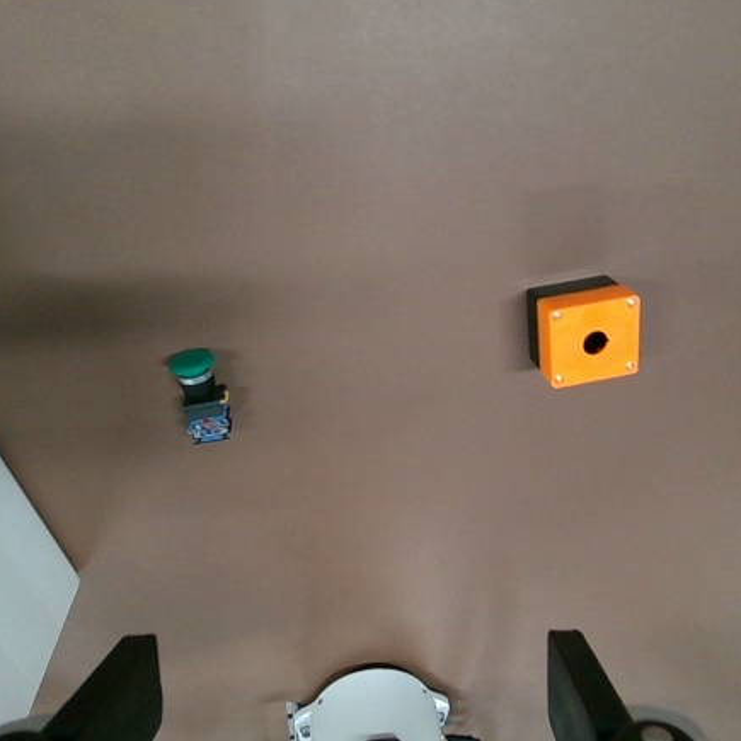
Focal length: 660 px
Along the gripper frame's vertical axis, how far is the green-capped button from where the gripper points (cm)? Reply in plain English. The end-effector-frame vertical offset from the gripper line to the green-capped button comes out to 4.6 cm up.
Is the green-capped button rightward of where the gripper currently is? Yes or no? No
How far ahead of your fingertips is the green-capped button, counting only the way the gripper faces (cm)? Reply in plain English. The forward distance from the fingertips along the tool axis to the green-capped button is 39.6 cm.
